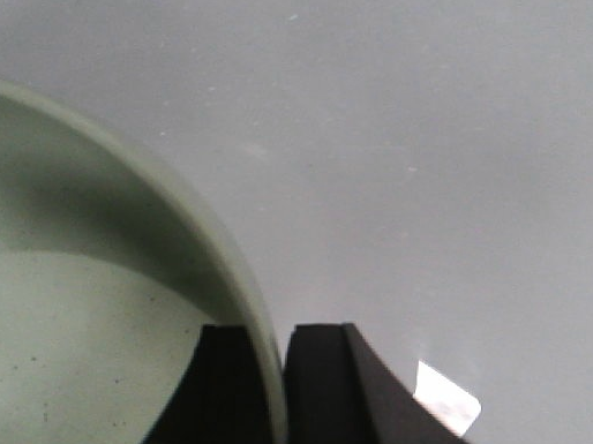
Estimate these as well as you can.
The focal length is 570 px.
* **the surface at [16, 128] vs the surface at [397, 260] closest:** surface at [16, 128]
* **dist the surface at [592, 49] to the surface at [385, 103] (cm):** 6.3
* **range the surface at [16, 128] to the surface at [152, 241] (cm):** 4.3
* **3D distance between the surface at [485, 433] and the surface at [397, 260] (cm):** 6.2
* **nearer item, the surface at [385, 103] vs the surface at [152, 241]:** surface at [152, 241]
* **viewer distance to the surface at [564, 362] (cm):** 18.6
